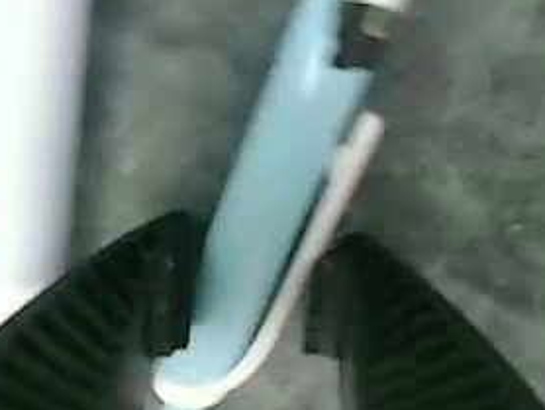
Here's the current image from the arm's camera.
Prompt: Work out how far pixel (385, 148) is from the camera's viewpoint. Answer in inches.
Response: 4.5 in or so.

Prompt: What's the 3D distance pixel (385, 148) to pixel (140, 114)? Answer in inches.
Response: Best guess: 1.3 in.

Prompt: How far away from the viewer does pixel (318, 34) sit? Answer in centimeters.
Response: 10.3 cm.

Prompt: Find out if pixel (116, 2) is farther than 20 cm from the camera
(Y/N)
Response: N

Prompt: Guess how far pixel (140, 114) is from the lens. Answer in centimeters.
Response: About 11.4 cm from the camera.

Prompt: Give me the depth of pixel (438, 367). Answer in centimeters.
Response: It's roughly 10.0 cm from the lens.

